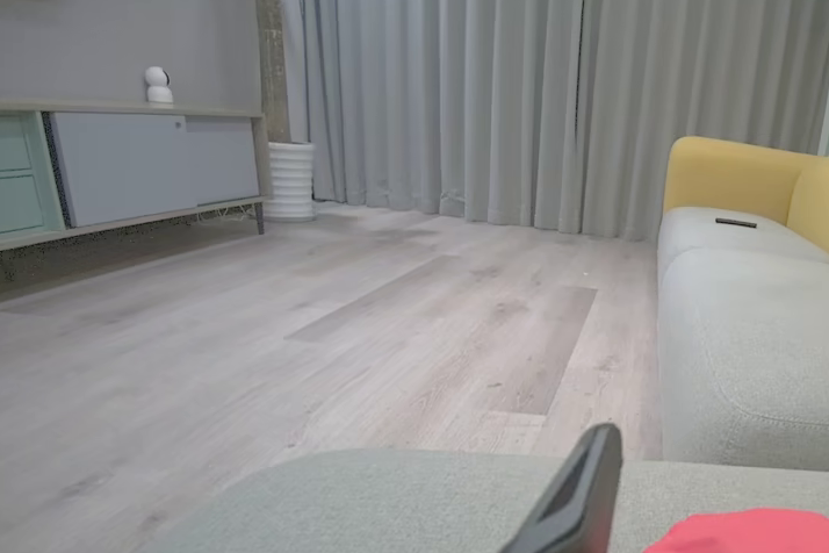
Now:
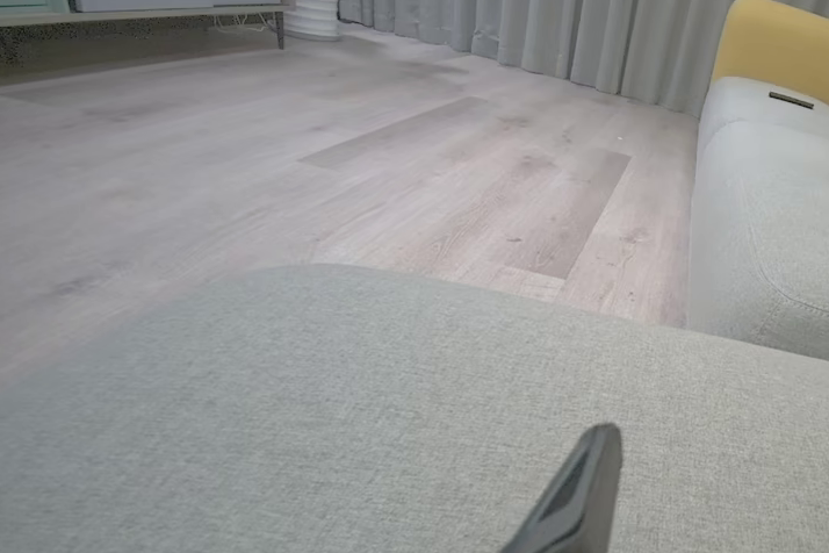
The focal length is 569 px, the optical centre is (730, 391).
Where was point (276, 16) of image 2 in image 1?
[256, 206]
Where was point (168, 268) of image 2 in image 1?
[169, 458]
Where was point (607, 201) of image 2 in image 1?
[579, 335]
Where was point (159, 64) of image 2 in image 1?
[148, 263]
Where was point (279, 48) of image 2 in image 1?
[259, 233]
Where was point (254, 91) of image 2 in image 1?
[240, 277]
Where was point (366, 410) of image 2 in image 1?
out of view
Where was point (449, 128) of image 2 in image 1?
[425, 287]
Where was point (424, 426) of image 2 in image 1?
out of view
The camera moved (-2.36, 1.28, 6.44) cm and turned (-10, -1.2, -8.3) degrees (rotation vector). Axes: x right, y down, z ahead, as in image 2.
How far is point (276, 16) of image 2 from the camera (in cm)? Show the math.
Match in image 1: (256, 206)
Lens distortion: too large to triangulate
Depth ≈ 217.0 cm
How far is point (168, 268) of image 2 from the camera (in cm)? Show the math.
Match in image 1: (169, 458)
Lens distortion: too large to triangulate
Depth ≈ 88.3 cm
